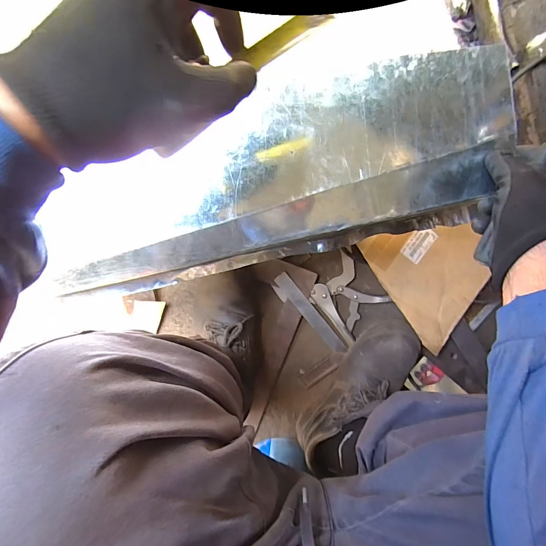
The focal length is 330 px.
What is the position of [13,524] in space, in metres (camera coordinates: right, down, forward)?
(-0.095, 0.092, 0.120)

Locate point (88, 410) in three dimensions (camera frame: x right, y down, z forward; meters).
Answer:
(-0.085, 0.064, 0.150)

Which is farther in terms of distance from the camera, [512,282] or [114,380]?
[512,282]

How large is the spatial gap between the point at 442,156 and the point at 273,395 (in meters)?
0.518

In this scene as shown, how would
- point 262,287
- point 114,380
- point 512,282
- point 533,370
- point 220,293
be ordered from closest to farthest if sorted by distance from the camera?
point 114,380, point 533,370, point 512,282, point 220,293, point 262,287

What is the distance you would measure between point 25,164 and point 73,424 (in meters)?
0.126

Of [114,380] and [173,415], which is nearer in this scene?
[114,380]

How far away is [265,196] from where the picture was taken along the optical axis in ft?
1.179

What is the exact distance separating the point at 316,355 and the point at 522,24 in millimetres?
611

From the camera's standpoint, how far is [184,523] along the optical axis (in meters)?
0.169

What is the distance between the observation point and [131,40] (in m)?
0.155

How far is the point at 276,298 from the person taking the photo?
2.025 feet

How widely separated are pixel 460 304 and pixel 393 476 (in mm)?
343

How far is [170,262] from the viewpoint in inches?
15.16

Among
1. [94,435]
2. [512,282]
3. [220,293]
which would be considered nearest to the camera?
[94,435]

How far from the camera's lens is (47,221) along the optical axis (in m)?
0.456

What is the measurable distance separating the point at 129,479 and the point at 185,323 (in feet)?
1.682

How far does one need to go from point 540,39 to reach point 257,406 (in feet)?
2.410

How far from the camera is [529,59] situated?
0.466 meters

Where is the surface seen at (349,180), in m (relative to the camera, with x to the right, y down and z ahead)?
(0.082, -0.099, 0.350)

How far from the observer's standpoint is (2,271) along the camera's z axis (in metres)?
0.177

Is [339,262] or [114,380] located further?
[339,262]

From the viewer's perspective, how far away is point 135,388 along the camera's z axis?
0.178 meters
